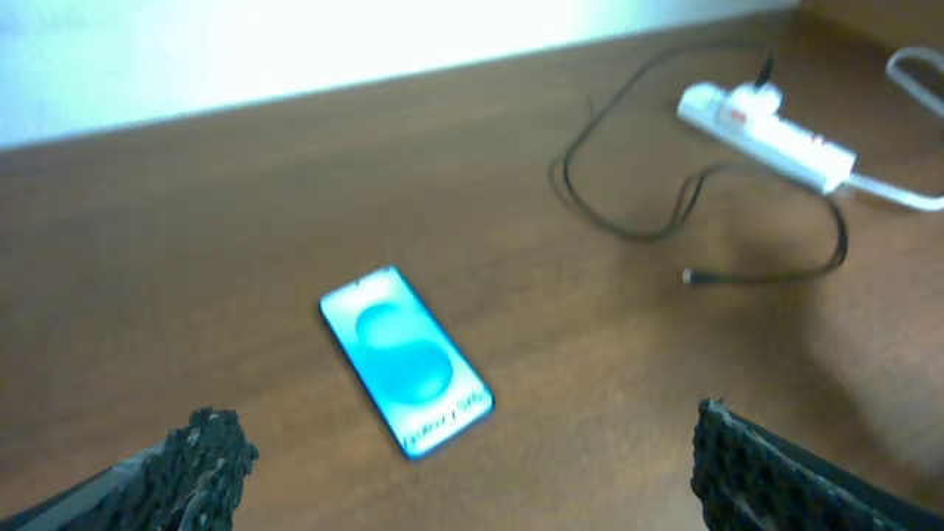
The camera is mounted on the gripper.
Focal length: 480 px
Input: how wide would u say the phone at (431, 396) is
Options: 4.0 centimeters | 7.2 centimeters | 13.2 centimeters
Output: 7.2 centimeters
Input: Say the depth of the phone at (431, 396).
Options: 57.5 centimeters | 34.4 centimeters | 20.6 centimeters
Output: 34.4 centimeters
